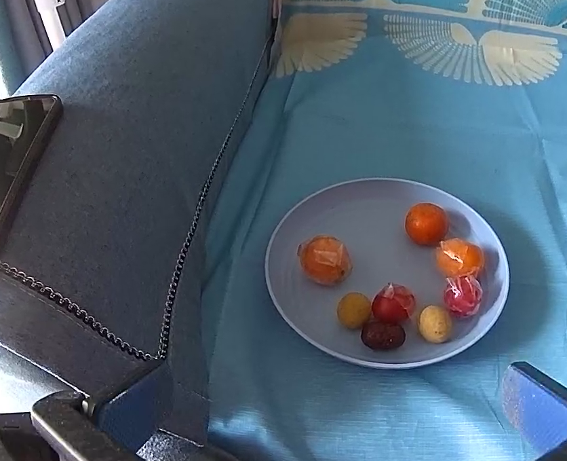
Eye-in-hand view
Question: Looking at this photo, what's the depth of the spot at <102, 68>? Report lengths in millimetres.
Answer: 384 mm.

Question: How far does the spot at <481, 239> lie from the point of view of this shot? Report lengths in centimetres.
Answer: 40.6 cm.

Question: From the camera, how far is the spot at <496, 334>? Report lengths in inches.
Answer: 14.2 in.

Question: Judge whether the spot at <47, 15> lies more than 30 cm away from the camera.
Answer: Yep.

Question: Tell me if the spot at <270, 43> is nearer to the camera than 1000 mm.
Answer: Yep.

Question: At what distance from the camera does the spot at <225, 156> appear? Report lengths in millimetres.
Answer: 500 mm.

